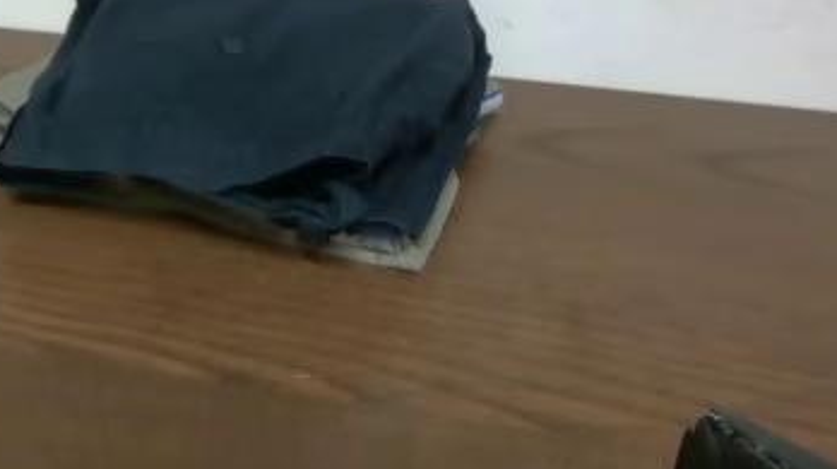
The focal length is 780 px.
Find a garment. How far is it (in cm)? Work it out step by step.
Position in the image: (265, 80)
Edges: (57, 54), (471, 127)
Apparent span = sqrt((471 - 57)^2 + (127 - 54)^2) = 420 px
Real span: about 24.7 cm
Depth = focal length * real span / apparent span = 780 * 24.7 / 420 = 45.9 cm
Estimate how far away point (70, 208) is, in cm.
43.4
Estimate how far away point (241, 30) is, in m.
0.454
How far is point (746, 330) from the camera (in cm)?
36.8
